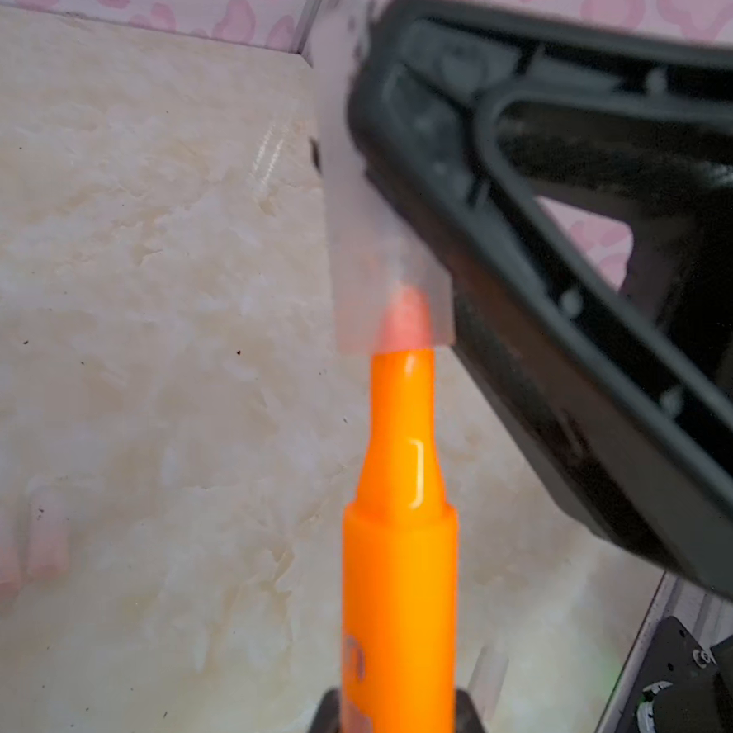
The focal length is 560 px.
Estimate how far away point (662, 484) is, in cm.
6.6
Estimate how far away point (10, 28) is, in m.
0.459
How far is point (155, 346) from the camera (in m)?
0.359
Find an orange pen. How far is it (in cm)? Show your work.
Location: (421, 730)
Edges: (343, 594), (455, 595)
Apparent size = sqrt((455 - 343)^2 + (595 - 594)^2) = 112 px
Physical size ≈ 1.3 cm
Depth = focal length * physical size / apparent size = 560 * 1.3 / 112 = 6.5 cm
